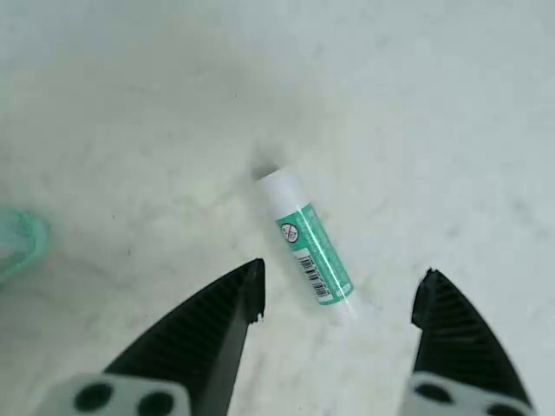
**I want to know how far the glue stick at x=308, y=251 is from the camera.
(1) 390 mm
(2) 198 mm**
2

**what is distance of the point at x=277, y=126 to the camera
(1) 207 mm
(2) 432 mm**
1

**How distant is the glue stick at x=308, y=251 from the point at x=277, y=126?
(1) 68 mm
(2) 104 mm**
1

